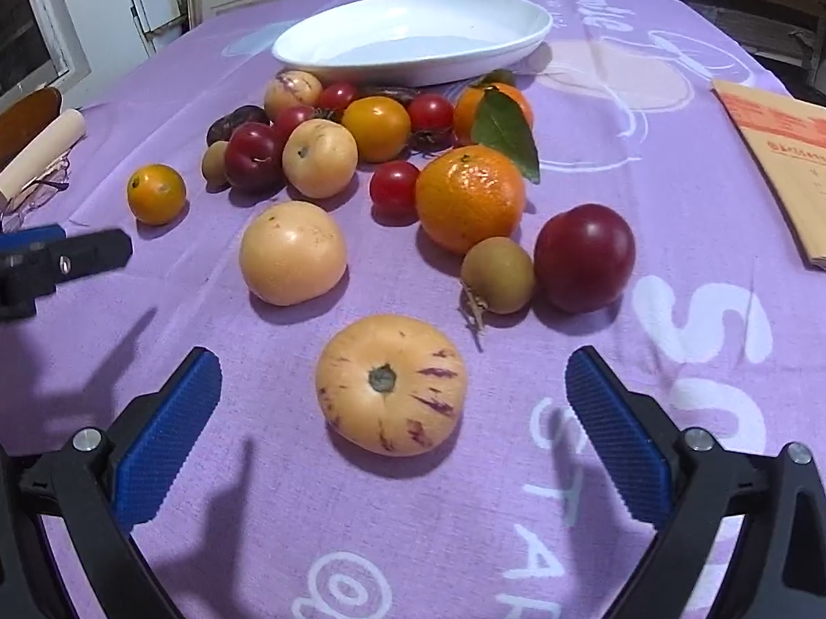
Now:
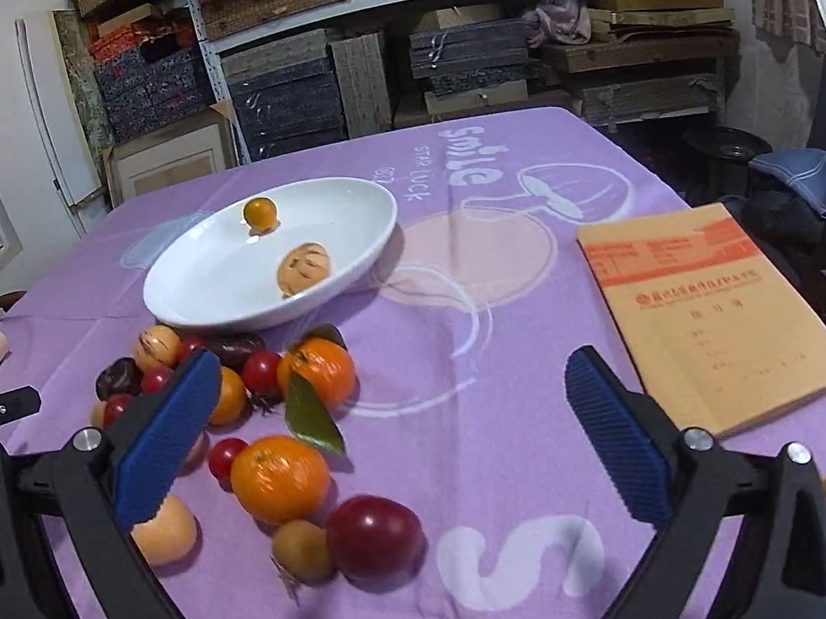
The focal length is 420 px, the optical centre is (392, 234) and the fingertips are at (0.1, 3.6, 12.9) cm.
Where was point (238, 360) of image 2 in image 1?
[401, 100]
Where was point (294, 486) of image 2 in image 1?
[499, 197]
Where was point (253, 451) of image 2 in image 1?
[451, 157]
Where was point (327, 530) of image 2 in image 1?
[532, 250]
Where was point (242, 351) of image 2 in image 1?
[404, 96]
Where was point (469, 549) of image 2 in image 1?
[663, 298]
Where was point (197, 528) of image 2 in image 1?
[346, 260]
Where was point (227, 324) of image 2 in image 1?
[386, 68]
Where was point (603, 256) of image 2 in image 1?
[736, 105]
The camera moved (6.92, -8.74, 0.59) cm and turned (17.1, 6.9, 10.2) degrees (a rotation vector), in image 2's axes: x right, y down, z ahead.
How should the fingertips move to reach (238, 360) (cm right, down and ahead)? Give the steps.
Same point in image 1: (401, 100)
Lens distortion: too large to triangulate
Estimated depth ≈ 26.0 cm
Right of the camera ≈ -10.4 cm
Down from the camera ≈ 8.5 cm
Offset = (right, down, depth) − fingertips = (-10.4, 8.5, 26.0) − (0.1, 3.6, 12.9) = (-10.5, 4.9, 13.1) cm
Between the fingers? no
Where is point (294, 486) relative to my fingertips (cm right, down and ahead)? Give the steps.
Same point in image 1: (499, 197)
Lens distortion: too large to triangulate
Estimated depth ≈ 16.0 cm
Right of the camera ≈ -4.4 cm
Down from the camera ≈ 11.3 cm
Offset = (right, down, depth) − fingertips = (-4.4, 11.3, 16.0) − (0.1, 3.6, 12.9) = (-4.5, 7.7, 3.1) cm
Between the fingers? no
